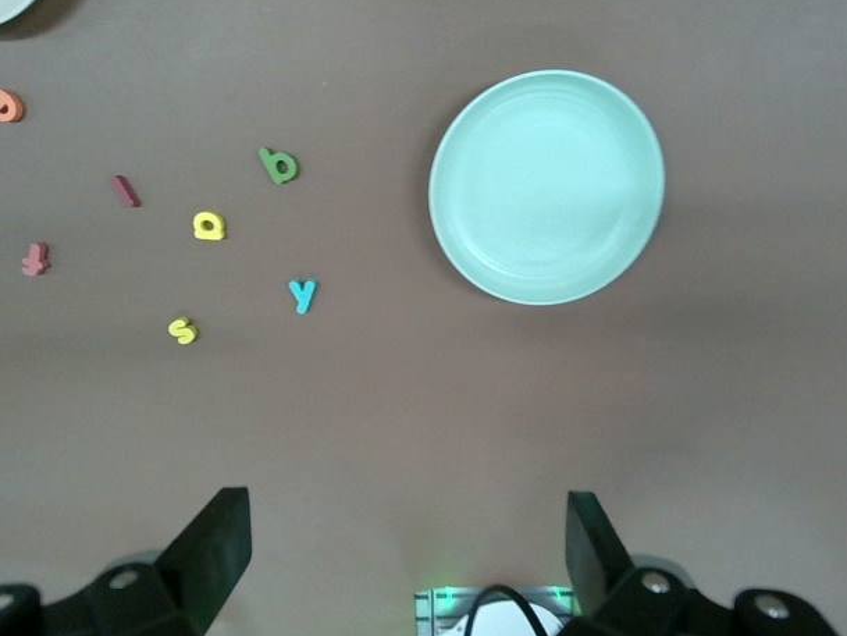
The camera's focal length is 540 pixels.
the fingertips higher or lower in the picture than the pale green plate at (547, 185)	Lower
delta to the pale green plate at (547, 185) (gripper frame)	Right 10.1cm, up 13.0cm and forward 32.8cm
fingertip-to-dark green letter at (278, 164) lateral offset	Left 13.4cm
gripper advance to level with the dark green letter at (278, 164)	32.5cm
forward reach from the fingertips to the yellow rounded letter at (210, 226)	33.9cm
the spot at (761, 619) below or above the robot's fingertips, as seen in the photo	Below
